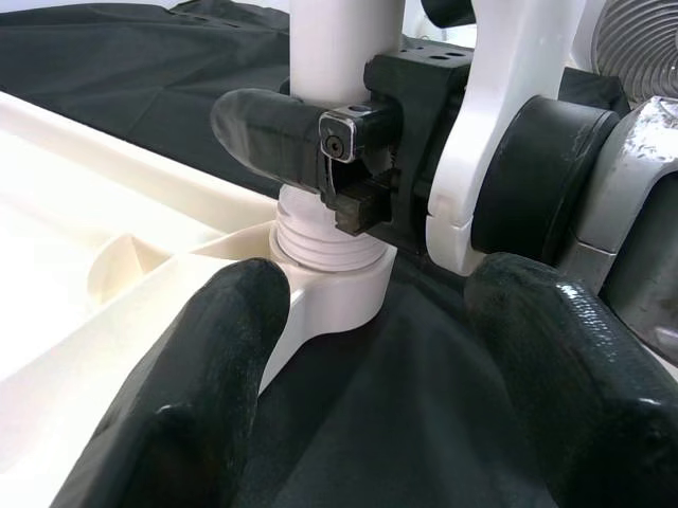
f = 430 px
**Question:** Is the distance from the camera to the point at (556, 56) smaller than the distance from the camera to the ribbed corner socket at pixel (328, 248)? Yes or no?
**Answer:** yes

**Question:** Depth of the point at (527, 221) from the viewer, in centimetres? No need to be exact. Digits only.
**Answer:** 9

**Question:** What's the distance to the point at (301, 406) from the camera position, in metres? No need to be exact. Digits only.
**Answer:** 0.15

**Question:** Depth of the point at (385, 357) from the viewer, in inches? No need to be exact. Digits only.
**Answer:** 7

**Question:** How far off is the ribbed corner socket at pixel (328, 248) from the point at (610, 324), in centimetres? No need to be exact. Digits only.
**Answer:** 10

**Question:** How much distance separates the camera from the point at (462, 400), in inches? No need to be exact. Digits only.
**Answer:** 6

